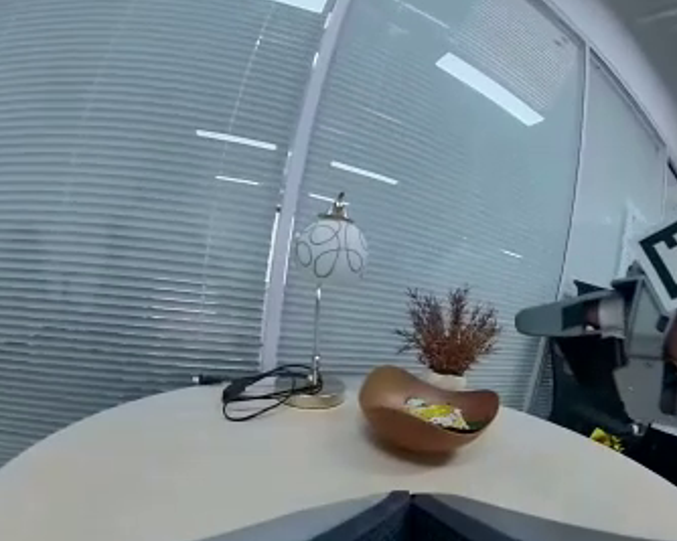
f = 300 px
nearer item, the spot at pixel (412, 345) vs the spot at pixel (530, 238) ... spot at pixel (412, 345)
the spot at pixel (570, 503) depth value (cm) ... 25.3
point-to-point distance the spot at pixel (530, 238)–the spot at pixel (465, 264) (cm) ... 33.2
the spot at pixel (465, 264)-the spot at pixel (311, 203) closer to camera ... spot at pixel (311, 203)
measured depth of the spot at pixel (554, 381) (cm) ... 94.9
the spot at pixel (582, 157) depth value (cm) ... 109.8
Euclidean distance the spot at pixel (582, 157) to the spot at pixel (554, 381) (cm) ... 100.4
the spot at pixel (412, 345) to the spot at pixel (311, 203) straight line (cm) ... 43.5
